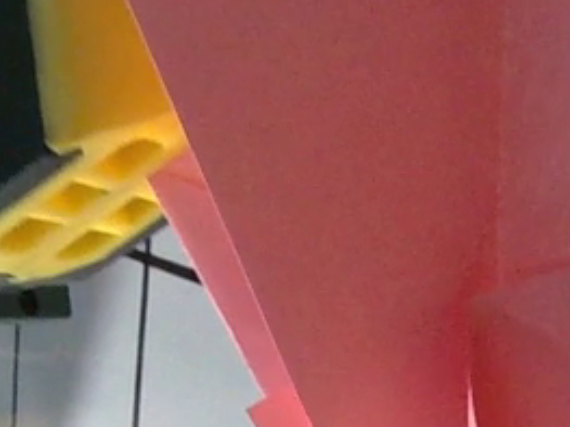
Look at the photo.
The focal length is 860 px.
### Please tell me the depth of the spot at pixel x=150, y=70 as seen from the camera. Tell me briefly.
Roughly 13.1 cm.

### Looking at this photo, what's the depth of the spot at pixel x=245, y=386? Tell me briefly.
Roughly 23.7 cm.

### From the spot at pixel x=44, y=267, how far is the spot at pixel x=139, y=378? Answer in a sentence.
My estimate is 13.1 cm.

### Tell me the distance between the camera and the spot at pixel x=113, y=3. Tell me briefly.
About 13.1 cm.

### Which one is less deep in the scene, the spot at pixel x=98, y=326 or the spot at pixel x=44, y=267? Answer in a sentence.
It's the spot at pixel x=44, y=267.

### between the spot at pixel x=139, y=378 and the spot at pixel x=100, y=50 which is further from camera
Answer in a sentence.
The spot at pixel x=139, y=378 is the farther one.

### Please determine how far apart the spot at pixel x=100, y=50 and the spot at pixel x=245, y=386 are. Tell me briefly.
Somewhere around 13.0 cm.

